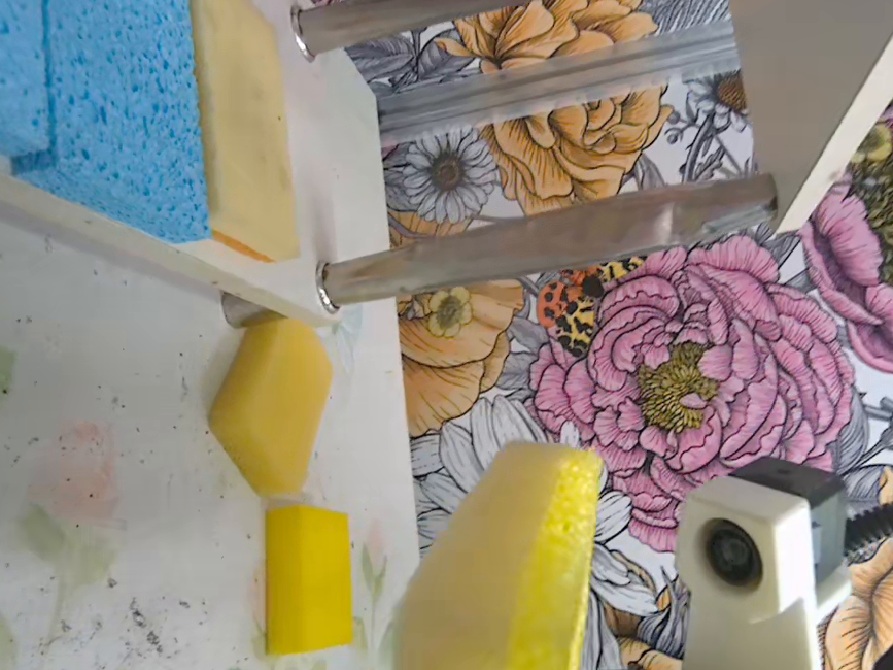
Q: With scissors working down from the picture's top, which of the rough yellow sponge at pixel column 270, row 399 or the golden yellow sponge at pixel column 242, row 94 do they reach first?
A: the golden yellow sponge
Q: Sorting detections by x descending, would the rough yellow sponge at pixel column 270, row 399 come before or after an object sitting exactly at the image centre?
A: after
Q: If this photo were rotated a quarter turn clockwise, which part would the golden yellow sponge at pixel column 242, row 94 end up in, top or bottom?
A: top
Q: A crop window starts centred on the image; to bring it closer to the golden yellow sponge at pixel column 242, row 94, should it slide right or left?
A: left
